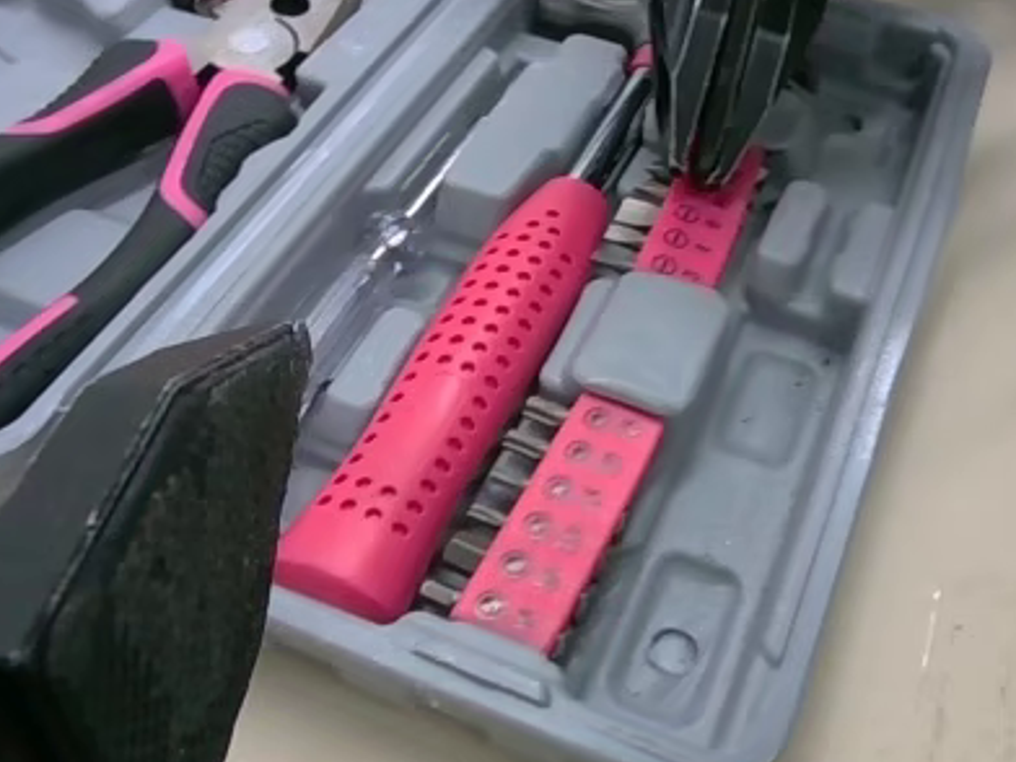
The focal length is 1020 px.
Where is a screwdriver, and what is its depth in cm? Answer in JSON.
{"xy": [358, 548], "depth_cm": 15.6}
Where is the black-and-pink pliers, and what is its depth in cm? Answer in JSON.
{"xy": [216, 92], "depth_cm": 21.9}
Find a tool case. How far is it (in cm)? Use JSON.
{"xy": [447, 99], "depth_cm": 23.8}
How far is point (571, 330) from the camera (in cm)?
19.4
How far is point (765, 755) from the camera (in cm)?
14.1
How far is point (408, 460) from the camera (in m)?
0.167
